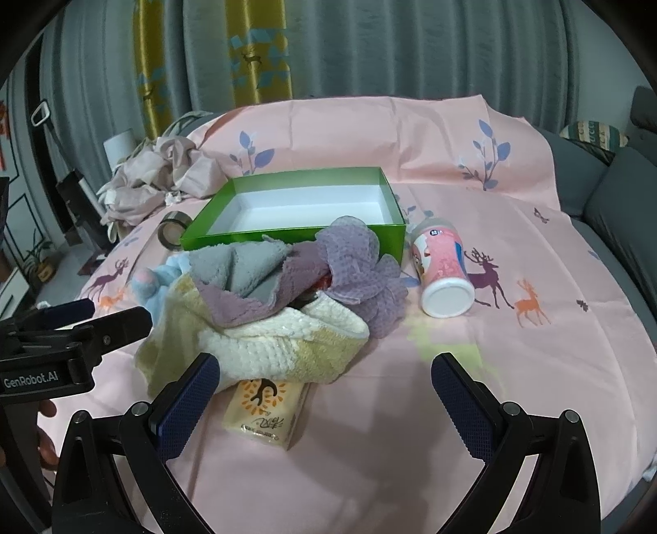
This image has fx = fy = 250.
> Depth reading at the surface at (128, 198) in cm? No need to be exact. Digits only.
43
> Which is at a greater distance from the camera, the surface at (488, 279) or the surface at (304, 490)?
surface at (488, 279)
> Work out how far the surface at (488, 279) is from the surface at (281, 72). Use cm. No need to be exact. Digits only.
101
